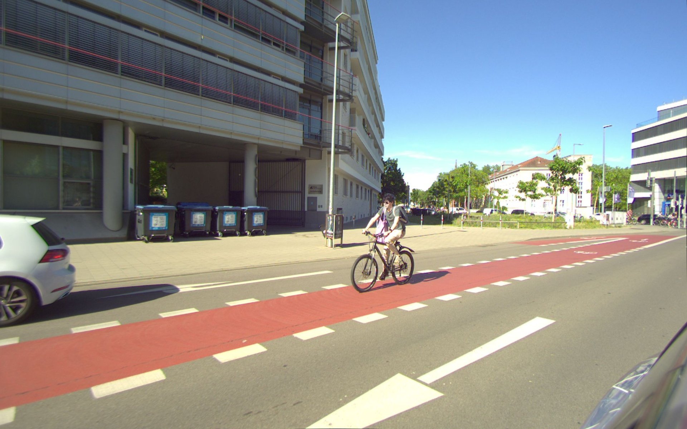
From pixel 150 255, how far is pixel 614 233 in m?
28.3

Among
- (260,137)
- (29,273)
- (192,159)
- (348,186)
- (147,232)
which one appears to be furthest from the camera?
(348,186)

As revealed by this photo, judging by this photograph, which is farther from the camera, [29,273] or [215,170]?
[215,170]

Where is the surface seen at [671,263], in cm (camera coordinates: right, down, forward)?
(989, 152, 1057)

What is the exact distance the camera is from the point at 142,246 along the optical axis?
38.5ft

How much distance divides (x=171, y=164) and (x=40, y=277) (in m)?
23.0

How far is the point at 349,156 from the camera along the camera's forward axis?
27498 mm

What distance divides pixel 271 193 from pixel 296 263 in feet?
47.6

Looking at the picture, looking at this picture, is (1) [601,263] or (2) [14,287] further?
(1) [601,263]

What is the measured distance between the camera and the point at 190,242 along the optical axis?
42.9 ft

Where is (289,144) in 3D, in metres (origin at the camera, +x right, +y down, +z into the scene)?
(-2.59, -3.35, 18.62)

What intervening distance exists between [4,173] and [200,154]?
11243mm

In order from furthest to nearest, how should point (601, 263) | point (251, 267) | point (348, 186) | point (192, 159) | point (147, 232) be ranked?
point (348, 186) > point (192, 159) > point (147, 232) > point (601, 263) > point (251, 267)

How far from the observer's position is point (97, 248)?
11074 millimetres

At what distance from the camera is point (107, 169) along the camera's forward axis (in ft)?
42.0

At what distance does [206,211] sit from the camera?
15004mm

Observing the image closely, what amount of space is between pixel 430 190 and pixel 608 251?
170ft

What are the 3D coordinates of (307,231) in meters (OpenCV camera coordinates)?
(-1.72, 1.09, 19.41)

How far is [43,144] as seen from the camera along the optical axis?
11994 mm

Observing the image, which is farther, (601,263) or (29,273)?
(601,263)

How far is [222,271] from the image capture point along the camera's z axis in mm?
8704

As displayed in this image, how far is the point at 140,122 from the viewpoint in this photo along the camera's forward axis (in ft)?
44.3

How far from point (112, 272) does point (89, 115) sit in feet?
24.1
